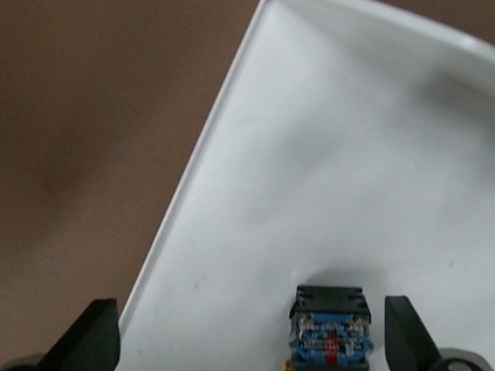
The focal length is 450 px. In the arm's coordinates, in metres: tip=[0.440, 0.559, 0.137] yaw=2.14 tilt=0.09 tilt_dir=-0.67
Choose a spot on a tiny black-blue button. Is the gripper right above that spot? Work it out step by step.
Tiny black-blue button: at (330, 336)
Spot straight below the gripper: (270, 236)
Error right in the picture ~ 0.030 m
Error up in the picture ~ -0.037 m
Picture right, in the arm's axes = (cos(yaw), sin(yaw)) = (cos(2.14), sin(2.14)) = (-0.539, 0.842)
Picture up, in the arm's axes = (-sin(yaw), cos(yaw)) = (-0.842, -0.539)
Move = error right * picture right + error up * picture up = 0.030 * (-0.539, 0.842) + (-0.037) * (-0.842, -0.539) = (0.015, 0.045) m
New position = tip + move = (0.440, 0.559) + (0.015, 0.045) = (0.455, 0.604) m
Distance to move = sqrt(0.015**2 + 0.045**2) = 0.047 m
Lined up (within 0.02 m)? 0.047 >= 0.02, so no
